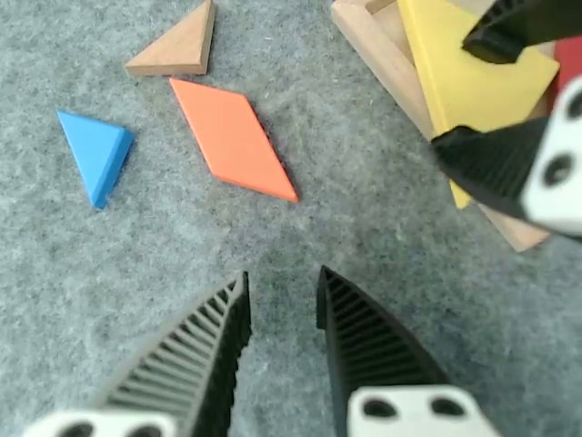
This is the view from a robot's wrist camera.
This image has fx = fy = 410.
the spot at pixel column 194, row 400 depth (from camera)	3.1 inches
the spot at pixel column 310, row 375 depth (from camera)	6.0 inches
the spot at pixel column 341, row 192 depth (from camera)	6.5 inches
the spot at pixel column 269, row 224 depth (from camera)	6.5 inches
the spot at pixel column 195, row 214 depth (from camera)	6.6 inches
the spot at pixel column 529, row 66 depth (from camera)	6.0 inches
